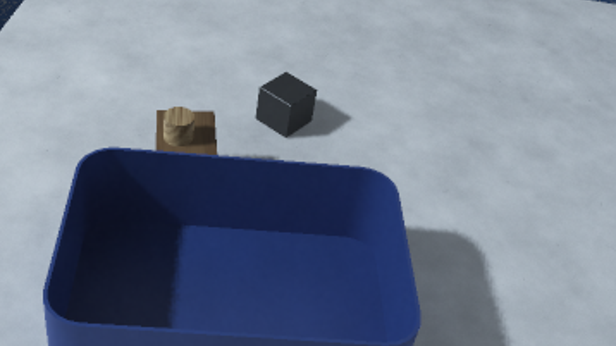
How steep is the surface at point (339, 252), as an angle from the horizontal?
approx. 0 degrees
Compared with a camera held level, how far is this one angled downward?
approx. 41 degrees
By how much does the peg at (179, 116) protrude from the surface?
approx. 2.2 centimetres
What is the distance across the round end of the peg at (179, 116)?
approx. 2.5 centimetres
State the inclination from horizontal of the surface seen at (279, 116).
approx. 89 degrees
